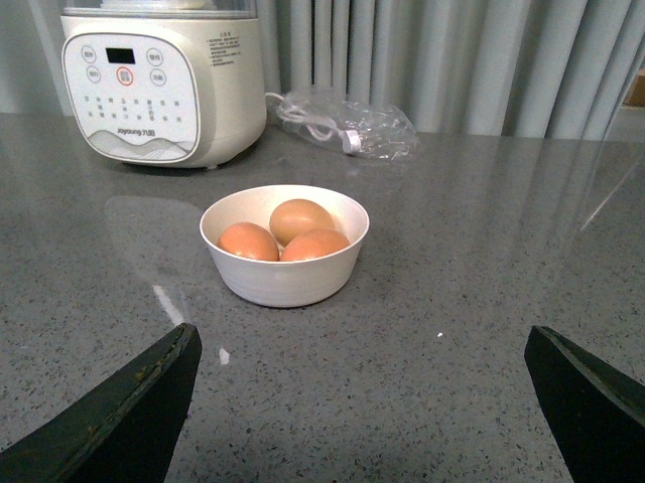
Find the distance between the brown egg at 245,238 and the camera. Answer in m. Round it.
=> 0.27
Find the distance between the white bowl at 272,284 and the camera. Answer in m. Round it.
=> 0.25
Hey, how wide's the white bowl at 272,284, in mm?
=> 96
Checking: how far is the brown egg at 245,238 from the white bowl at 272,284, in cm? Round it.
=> 4
